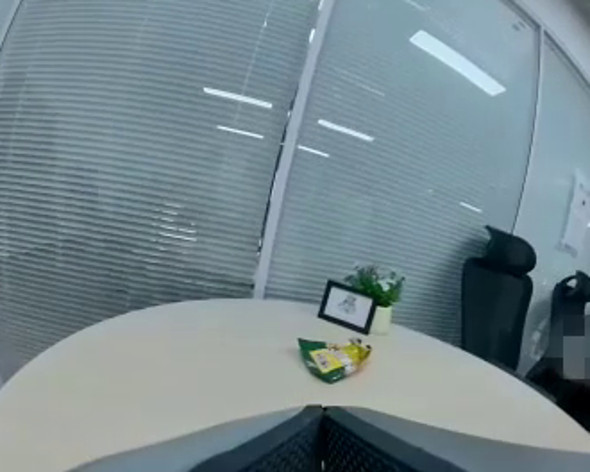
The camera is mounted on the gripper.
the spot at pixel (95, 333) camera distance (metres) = 0.403
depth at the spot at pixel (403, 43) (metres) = 0.849
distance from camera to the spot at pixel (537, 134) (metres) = 1.034
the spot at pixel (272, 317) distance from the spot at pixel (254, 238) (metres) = 0.270
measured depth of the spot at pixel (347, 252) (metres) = 0.899
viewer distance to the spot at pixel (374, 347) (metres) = 0.587
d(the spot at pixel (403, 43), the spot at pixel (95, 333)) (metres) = 1.216
